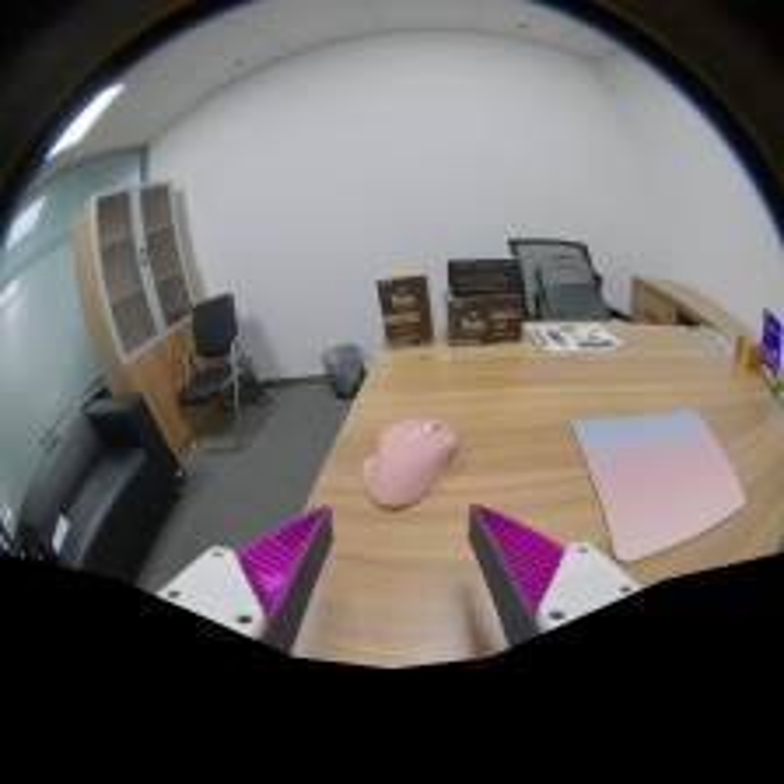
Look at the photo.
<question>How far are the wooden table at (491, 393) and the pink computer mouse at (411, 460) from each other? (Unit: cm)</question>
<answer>Roughly 20.2cm.</answer>
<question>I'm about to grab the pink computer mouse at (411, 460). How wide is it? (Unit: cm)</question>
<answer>About 7.3cm.</answer>
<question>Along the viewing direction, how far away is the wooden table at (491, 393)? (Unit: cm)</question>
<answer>44.2cm, roughly.</answer>
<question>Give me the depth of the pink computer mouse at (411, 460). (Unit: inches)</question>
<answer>11.9in, roughly.</answer>
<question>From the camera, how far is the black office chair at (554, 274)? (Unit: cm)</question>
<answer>Looks like 111.3cm.</answer>
